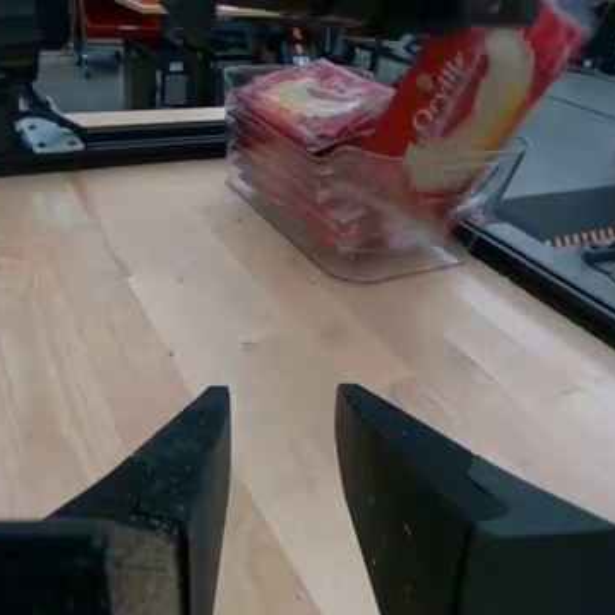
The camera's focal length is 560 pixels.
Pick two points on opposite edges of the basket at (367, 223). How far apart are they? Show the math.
Actual size: about 22.6 cm
Opposite edges: (229, 146), (475, 222)
Apparent size = sqrt((475 - 229)^2 + (222 - 146)^2) = 257 px
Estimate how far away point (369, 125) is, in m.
0.389
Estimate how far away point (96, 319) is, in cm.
36.5
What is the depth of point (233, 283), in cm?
41.5
